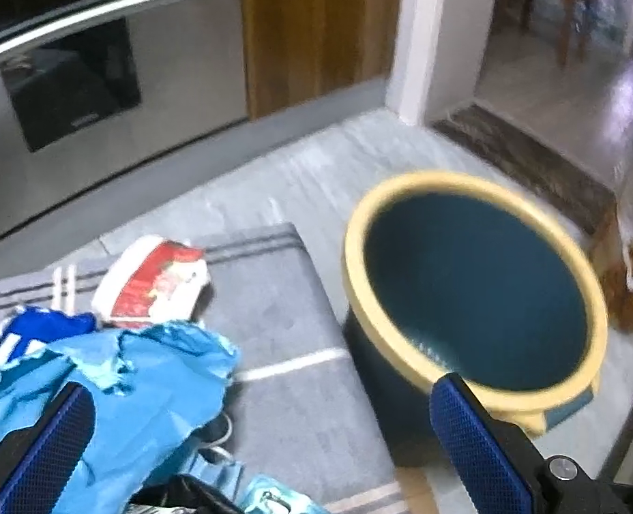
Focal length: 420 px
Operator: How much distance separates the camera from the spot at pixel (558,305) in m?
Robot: 0.39
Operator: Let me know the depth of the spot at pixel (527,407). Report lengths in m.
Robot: 0.25
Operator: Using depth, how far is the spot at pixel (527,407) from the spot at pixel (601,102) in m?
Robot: 1.73
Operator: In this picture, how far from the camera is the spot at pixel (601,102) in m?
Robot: 1.39
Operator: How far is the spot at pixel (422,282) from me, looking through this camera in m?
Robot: 0.51
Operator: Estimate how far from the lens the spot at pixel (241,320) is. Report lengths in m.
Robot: 0.33
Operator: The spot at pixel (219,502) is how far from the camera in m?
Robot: 0.18
